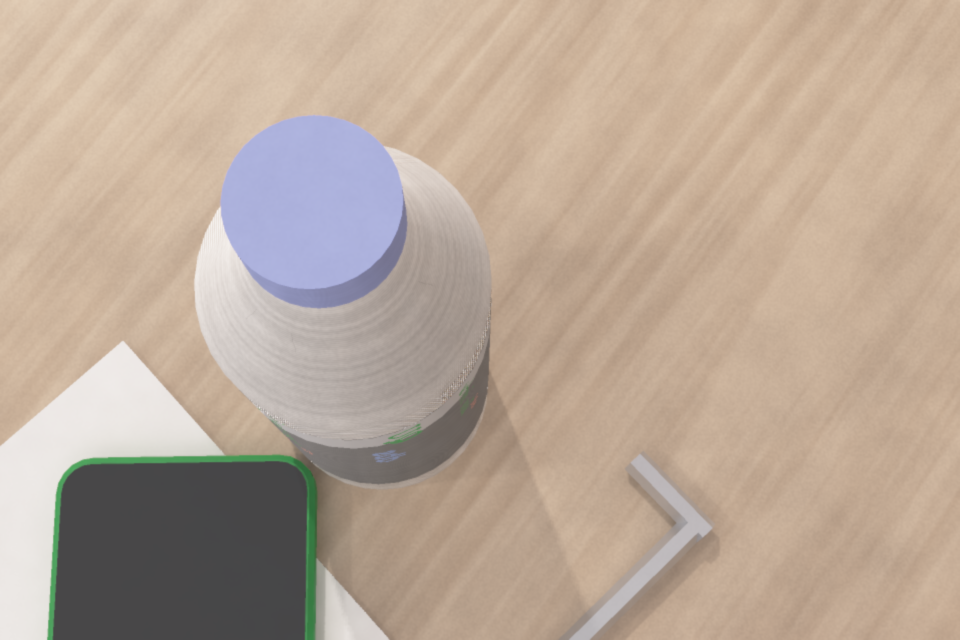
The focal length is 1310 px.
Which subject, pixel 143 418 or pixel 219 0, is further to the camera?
pixel 219 0

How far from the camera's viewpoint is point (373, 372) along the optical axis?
9.69 inches

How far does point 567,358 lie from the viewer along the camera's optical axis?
37.9 cm

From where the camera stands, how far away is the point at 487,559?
14.41 inches

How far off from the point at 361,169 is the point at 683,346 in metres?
0.184

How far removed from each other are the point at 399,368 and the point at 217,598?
0.136 m

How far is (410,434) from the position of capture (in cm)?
28.5

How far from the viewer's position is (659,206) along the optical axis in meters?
0.390

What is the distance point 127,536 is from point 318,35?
0.524 feet

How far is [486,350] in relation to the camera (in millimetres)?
296

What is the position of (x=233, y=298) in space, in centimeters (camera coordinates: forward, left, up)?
(24.4, 4.6, 0.4)

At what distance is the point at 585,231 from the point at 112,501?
15.5cm

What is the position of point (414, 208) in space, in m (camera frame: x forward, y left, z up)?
(0.242, 0.012, 0.021)

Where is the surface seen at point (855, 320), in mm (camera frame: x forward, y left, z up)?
(382, -109, 0)

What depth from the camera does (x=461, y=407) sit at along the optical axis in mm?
301

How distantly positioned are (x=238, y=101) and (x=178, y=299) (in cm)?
6.4

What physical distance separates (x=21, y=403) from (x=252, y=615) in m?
0.092

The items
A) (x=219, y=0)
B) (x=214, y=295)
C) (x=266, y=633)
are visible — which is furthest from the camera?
(x=219, y=0)

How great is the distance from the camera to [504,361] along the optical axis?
14.92 inches

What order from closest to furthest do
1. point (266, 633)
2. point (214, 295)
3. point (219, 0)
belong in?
point (214, 295)
point (266, 633)
point (219, 0)

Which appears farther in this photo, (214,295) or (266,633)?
(266,633)

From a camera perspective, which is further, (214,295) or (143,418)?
(143,418)

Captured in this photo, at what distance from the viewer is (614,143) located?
0.394m
